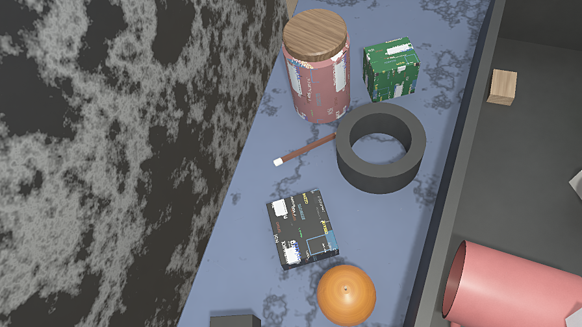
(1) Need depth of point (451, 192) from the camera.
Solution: Around 37.5 centimeters.
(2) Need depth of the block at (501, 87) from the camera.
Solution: Around 54.1 centimeters.
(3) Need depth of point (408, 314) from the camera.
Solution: Around 41.0 centimeters.
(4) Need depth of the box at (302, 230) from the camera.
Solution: Around 47.5 centimeters.
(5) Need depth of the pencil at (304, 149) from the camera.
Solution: Around 54.9 centimeters.
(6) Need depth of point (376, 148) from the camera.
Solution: Around 54.4 centimeters.
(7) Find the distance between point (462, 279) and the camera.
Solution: Around 35.5 centimeters.
